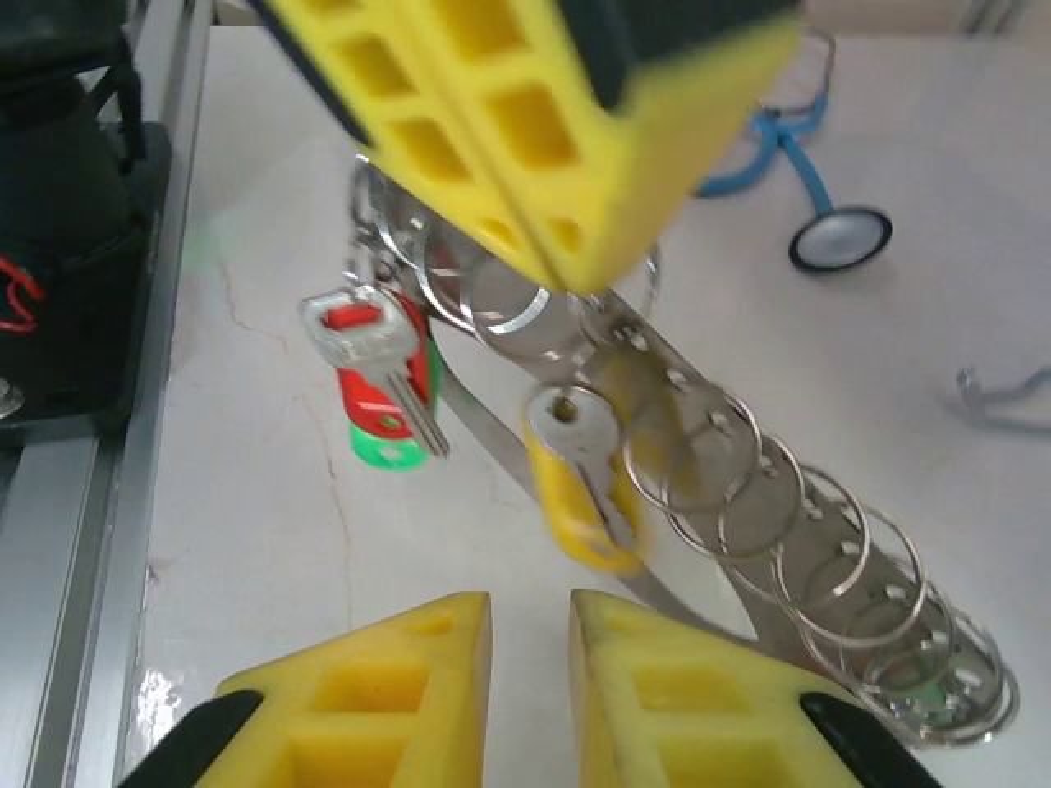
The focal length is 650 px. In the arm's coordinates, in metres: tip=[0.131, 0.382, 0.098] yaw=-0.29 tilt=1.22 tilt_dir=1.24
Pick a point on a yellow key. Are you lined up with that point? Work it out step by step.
Yellow key: at (575, 476)
Going straight down, the gripper lands at: (485, 770)
Offset right in the picture ≈ 0.007 m
Offset up in the picture ≈ 0.028 m
Picture right, in the arm's axes = (cos(yaw), sin(yaw)) = (cos(-0.29), sin(-0.29)) = (0.958, -0.286)
Picture up, in the arm's axes = (-sin(yaw), cos(yaw)) = (0.286, 0.958)
Move = offset right * picture right + offset up * picture up = 0.007 * (0.958, -0.286) + 0.028 * (0.286, 0.958) = (0.015, 0.025) m
Goal = tip + move = (0.131, 0.382) + (0.015, 0.025) = (0.146, 0.407) m
Distance to move = sqrt(0.015^2 + 0.025^2) = 0.029 m
Lined up (within 0.02 m)? 0.029 >= 0.02, so no
